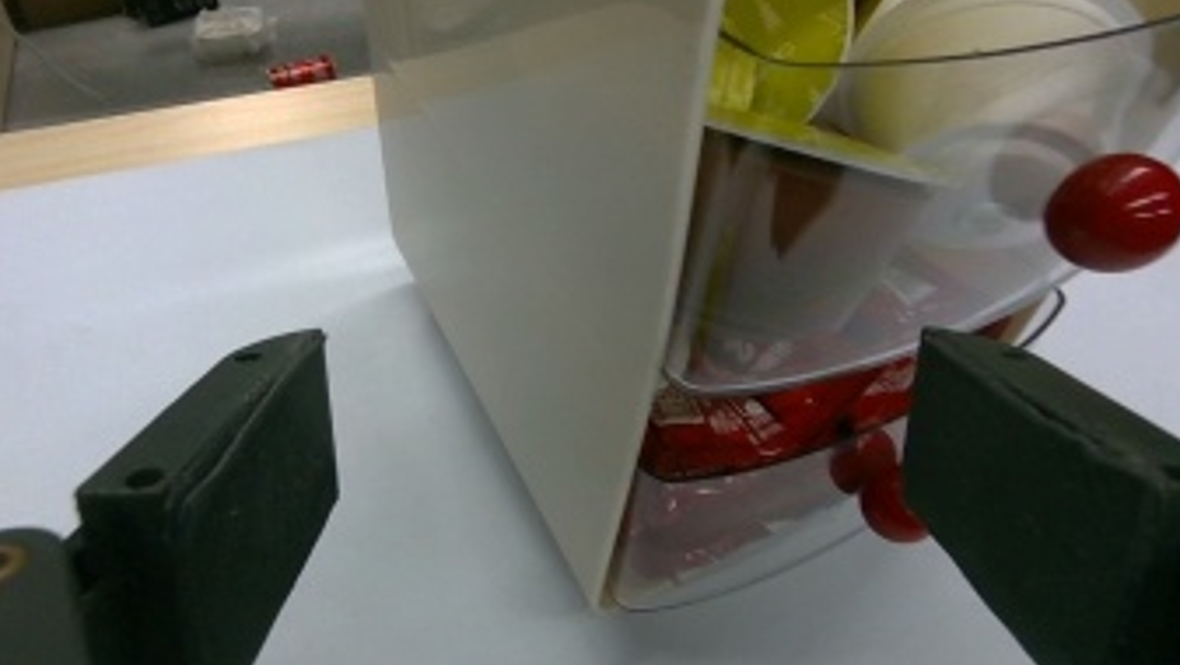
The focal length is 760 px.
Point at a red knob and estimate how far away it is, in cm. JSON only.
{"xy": [1118, 201], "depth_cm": 10.5}
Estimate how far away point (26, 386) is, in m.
0.248
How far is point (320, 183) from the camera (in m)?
0.337
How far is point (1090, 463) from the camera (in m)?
0.069
